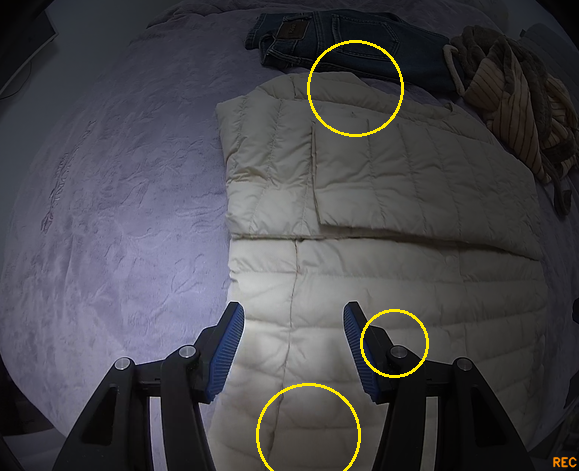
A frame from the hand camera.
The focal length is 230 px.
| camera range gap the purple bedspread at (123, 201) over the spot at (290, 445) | 0.11 m. |
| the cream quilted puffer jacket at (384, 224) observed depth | 0.18 m. |
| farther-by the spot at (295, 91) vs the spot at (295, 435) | 0.11 m. |
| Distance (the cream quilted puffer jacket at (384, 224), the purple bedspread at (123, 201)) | 0.29 m. |
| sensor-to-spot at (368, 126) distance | 0.20 m. |
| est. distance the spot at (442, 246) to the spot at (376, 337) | 0.16 m. |
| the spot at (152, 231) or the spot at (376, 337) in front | The spot at (376, 337). |
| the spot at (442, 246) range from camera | 0.19 m. |
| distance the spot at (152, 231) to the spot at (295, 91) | 0.23 m. |
